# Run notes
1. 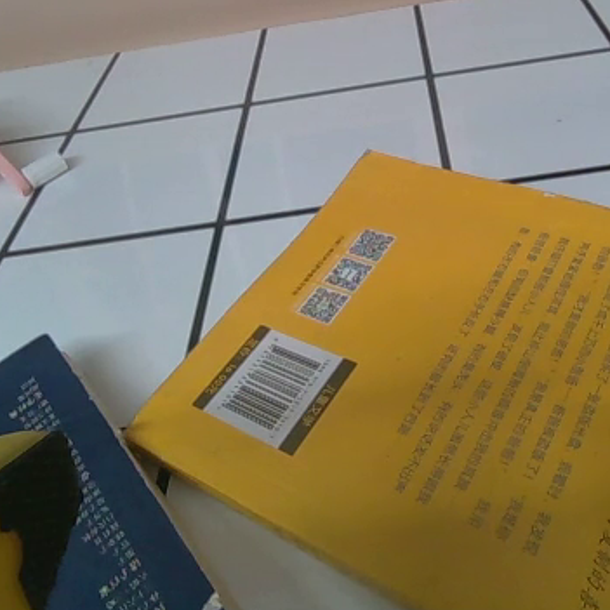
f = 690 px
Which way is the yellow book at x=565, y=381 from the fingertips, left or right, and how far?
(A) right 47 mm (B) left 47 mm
A
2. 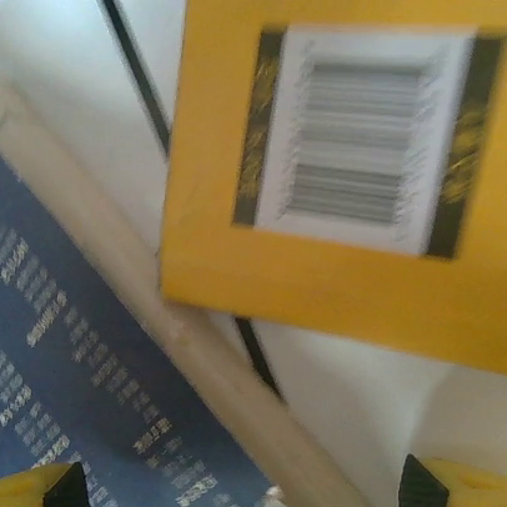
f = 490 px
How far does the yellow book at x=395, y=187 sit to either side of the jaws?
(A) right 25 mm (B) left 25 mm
A
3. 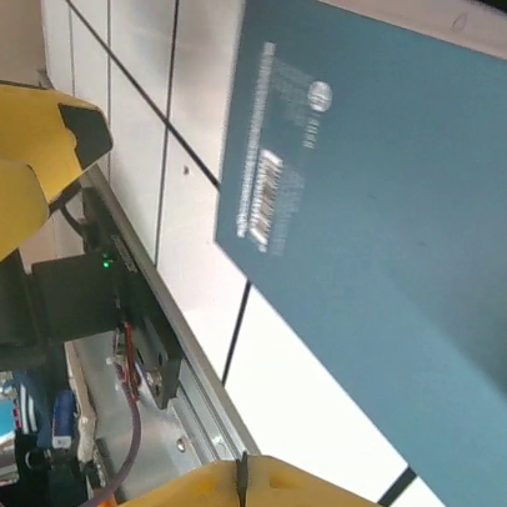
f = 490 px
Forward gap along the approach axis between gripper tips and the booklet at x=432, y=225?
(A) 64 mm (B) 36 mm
B
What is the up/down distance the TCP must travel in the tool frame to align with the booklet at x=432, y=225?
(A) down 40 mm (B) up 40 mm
B
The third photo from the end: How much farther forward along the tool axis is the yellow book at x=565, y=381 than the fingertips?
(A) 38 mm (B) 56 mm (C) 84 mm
C
